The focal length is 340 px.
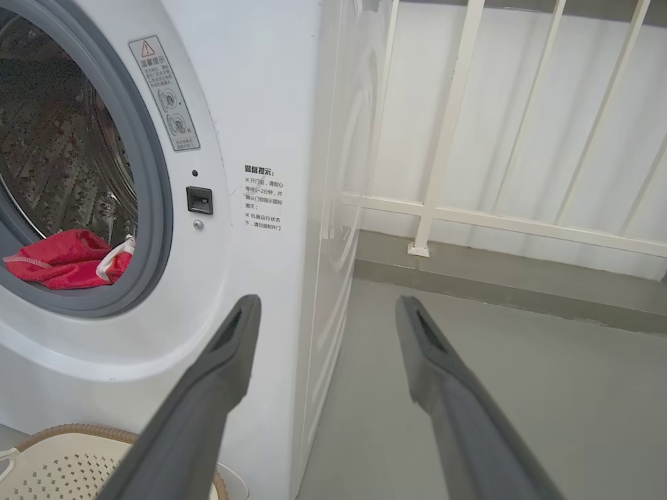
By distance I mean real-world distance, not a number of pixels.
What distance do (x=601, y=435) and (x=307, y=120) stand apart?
0.857 metres

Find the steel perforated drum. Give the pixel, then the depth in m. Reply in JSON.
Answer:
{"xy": [53, 153], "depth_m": 0.595}

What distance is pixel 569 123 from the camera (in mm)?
1090

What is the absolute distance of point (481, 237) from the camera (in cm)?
130.7

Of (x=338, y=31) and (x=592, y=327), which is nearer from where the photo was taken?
(x=338, y=31)

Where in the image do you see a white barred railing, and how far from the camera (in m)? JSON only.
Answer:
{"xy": [450, 137], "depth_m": 1.067}

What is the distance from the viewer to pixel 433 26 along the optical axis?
3.537 feet

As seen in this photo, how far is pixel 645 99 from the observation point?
1020mm

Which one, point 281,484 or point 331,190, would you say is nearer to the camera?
point 331,190

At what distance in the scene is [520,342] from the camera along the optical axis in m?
0.937

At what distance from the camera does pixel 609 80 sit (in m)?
1.033

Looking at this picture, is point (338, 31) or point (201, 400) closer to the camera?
point (201, 400)

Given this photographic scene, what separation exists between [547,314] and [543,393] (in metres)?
0.383

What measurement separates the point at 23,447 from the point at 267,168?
0.481 m

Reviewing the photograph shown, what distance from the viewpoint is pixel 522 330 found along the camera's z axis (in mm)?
988

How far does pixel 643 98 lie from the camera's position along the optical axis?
40.15 inches

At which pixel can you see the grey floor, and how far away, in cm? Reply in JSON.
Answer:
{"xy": [568, 389], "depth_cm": 78.6}

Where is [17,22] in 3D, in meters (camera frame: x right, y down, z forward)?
(-0.344, -0.250, 0.353)

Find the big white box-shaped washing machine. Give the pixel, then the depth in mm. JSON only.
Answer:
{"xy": [262, 104], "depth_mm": 228}

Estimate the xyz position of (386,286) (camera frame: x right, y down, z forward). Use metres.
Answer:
(0.178, 0.124, 1.148)

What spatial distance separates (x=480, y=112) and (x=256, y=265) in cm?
110.9
